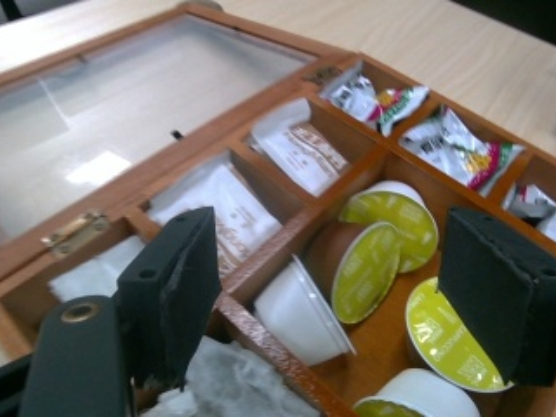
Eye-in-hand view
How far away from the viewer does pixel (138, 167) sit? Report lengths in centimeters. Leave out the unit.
20
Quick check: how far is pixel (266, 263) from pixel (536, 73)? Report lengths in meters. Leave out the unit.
0.37
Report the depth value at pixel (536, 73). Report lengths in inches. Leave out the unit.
14
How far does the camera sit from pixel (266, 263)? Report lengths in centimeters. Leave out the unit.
17
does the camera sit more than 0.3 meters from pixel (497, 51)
Yes
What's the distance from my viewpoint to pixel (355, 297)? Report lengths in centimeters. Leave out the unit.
18
